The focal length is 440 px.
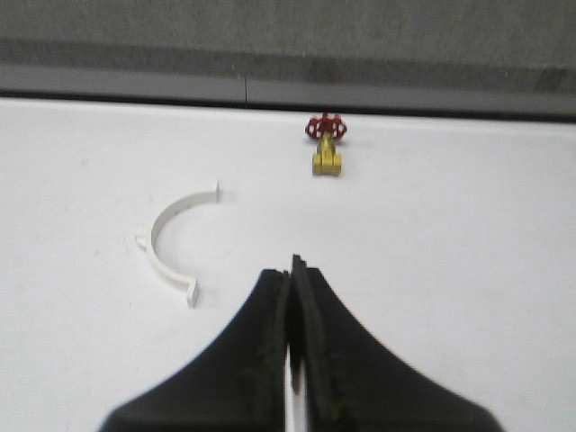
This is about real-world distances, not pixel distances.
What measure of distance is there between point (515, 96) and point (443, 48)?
0.13 m

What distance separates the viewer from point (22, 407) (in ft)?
1.15

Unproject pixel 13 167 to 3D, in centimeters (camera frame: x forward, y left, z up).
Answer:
(52.3, 32.4, 3.3)

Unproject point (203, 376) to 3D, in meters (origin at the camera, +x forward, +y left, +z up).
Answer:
(0.069, 0.013, -0.028)

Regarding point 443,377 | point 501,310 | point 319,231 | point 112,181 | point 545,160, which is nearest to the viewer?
point 443,377

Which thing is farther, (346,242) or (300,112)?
(300,112)

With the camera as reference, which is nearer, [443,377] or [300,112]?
[443,377]

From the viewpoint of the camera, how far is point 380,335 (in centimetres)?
39.9

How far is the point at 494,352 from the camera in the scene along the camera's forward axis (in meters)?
0.39

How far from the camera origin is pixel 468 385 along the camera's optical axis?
372 mm

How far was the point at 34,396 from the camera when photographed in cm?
35.6

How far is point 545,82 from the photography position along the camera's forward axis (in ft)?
1.80

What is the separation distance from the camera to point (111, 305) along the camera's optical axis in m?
0.41

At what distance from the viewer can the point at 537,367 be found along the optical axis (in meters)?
0.38

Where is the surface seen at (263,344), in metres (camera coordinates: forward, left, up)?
(0.081, 0.005, -0.027)

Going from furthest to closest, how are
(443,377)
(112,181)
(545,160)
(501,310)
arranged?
(545,160), (112,181), (501,310), (443,377)

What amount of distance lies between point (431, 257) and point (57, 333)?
36.1 cm

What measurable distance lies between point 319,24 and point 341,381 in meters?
0.58

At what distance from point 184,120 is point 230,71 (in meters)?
0.09

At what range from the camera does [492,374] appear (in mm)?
379

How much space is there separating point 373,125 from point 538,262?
0.849ft

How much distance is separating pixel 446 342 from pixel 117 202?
1.207 ft

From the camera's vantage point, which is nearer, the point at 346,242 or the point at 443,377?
the point at 443,377
